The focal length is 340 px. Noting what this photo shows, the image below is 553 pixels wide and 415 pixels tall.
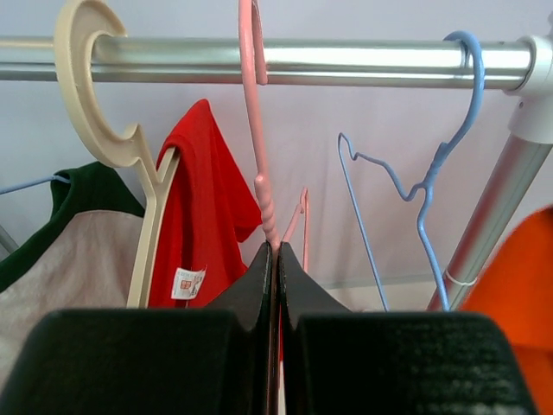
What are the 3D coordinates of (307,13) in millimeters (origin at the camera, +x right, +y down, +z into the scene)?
(30, -216, 367)

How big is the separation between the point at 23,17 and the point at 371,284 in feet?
2.231

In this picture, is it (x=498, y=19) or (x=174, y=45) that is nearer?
(x=174, y=45)

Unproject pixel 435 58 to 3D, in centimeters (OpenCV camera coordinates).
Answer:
(6.7, -6.6, 14.5)

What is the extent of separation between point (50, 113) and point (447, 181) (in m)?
0.582

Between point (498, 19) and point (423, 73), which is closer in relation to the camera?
point (423, 73)

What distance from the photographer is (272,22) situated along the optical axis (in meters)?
0.369

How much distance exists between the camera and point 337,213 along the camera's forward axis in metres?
0.581

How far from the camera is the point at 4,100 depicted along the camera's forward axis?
40.1cm

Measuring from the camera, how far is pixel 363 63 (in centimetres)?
14.6

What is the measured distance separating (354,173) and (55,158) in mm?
429

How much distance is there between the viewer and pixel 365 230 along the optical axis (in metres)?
0.614

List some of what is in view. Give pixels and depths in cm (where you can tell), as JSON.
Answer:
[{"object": "cream hanger", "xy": [95, 104]}, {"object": "bare blue wire hanger", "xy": [432, 181]}, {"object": "metal rail", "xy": [362, 62], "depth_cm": 14.6}, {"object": "pink hanger", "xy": [253, 130]}, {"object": "red t-shirt", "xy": [203, 216], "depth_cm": 30.8}]

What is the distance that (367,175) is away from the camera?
0.529m

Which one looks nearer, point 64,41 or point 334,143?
point 64,41

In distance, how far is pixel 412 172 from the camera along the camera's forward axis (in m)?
0.533

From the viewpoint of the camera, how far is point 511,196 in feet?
0.622

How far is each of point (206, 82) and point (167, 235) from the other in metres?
0.138
